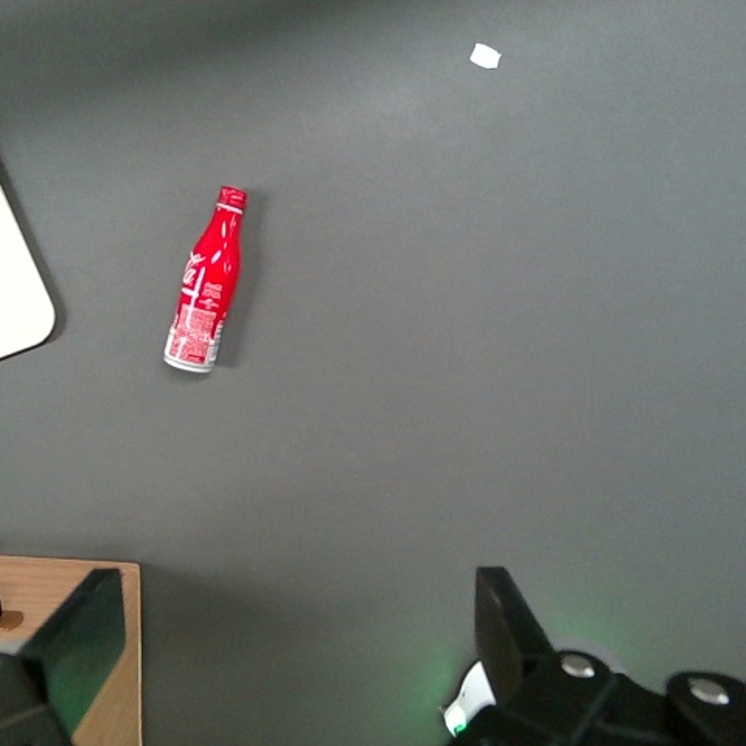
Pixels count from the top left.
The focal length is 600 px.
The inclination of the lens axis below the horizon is 80°.
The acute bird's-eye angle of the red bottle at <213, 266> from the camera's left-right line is 73°.
